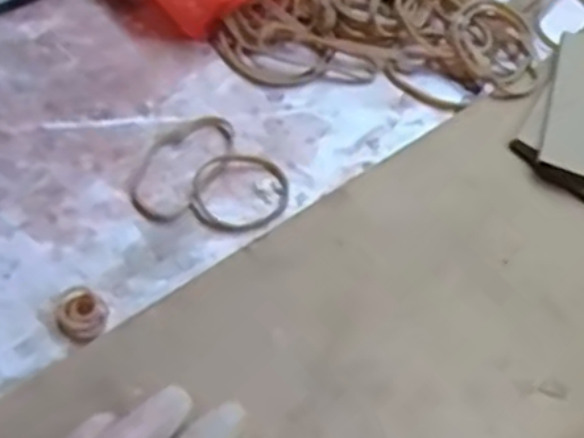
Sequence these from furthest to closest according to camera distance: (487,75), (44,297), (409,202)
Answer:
(487,75) → (409,202) → (44,297)

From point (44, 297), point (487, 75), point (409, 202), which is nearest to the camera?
point (44, 297)

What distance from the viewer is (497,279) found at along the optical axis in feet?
1.547

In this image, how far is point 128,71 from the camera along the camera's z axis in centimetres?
50.3

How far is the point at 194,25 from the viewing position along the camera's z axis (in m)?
0.521

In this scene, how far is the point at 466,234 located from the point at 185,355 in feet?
0.554

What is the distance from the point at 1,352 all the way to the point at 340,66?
0.255 meters

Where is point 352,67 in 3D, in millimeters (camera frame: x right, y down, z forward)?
(38, -94, 531)

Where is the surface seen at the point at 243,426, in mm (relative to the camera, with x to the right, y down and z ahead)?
(-22, 94, 408)

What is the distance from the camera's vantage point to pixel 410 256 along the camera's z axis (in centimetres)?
46.5

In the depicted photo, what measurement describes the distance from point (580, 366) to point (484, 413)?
6.1cm

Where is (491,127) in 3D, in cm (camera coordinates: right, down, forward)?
(11.9, -5.5, 51.9)

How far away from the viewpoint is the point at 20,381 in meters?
0.410

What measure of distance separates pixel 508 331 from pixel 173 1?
0.265 m

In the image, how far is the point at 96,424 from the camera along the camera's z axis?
0.393 metres

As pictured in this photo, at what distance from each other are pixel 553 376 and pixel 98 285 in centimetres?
23.5

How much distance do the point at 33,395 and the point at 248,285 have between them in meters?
0.112

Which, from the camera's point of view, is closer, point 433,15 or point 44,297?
point 44,297

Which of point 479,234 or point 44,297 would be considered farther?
point 479,234

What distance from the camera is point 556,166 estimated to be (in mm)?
504

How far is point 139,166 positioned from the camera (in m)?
0.472

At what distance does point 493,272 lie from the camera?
47.4 cm
